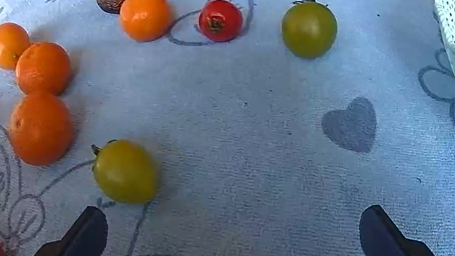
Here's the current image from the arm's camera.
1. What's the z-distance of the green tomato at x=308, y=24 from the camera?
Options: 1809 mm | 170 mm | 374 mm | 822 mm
170 mm
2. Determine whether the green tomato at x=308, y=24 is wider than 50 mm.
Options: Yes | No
No
